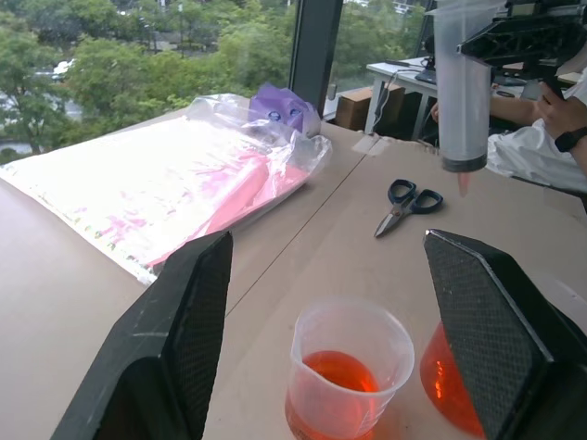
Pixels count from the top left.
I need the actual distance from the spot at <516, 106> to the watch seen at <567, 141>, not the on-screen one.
roughly 46.1 cm
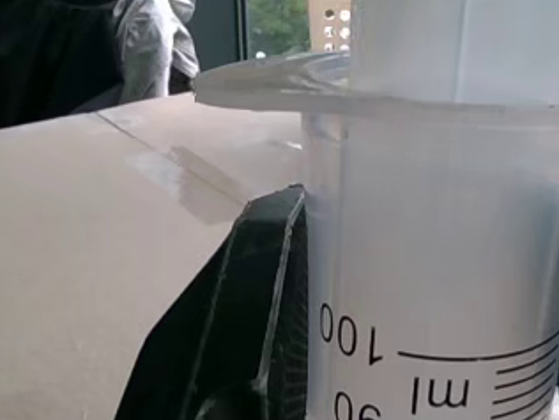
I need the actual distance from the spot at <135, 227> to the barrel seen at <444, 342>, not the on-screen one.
roughly 37.3 cm
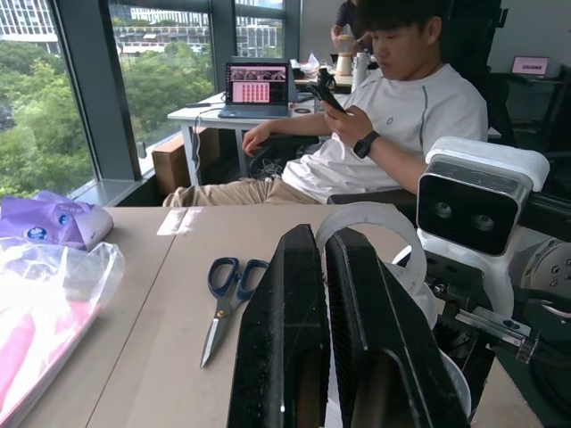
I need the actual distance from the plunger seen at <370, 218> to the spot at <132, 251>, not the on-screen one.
roughly 50.2 cm
